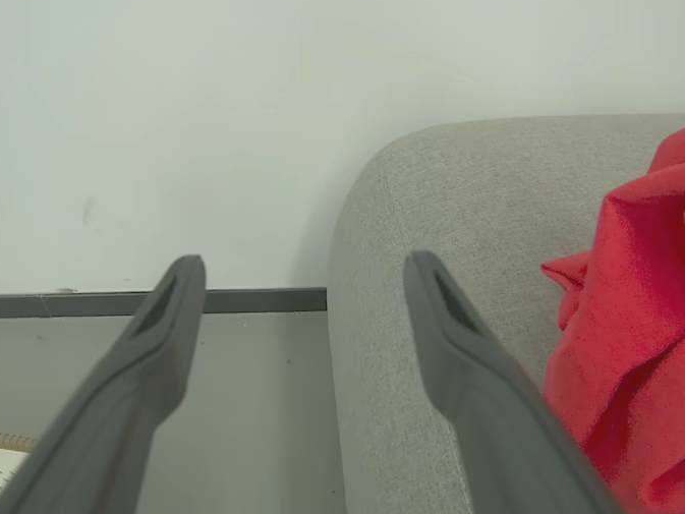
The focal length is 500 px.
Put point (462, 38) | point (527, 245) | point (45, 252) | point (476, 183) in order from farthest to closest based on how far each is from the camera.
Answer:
point (45, 252) > point (462, 38) > point (476, 183) > point (527, 245)

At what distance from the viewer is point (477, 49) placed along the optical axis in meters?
0.446

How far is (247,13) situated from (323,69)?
80mm

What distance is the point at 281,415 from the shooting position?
0.586 meters

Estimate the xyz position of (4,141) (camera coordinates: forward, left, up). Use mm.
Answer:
(467, 334, 114)

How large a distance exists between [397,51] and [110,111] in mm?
266

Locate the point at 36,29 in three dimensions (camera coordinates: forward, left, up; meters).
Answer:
(0.395, 0.255, 0.191)

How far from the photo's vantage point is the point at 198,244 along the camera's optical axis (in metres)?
0.584

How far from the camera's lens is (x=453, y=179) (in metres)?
0.362

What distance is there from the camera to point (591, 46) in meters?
0.451

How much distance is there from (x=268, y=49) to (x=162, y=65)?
0.094 m

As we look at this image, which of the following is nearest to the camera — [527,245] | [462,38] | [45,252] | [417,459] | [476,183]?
[417,459]

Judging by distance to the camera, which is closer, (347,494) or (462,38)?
(347,494)

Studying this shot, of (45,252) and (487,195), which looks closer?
(487,195)

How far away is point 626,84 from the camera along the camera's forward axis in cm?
47.9

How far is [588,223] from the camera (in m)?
0.312

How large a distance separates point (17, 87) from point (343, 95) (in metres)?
0.297

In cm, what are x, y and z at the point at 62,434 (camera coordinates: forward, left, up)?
(6.6, 3.8, -2.4)

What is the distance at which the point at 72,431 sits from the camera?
0.218 ft

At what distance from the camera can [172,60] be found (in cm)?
42.7

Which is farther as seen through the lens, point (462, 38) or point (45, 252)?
point (45, 252)

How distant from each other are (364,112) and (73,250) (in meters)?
0.377

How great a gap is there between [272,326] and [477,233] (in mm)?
412
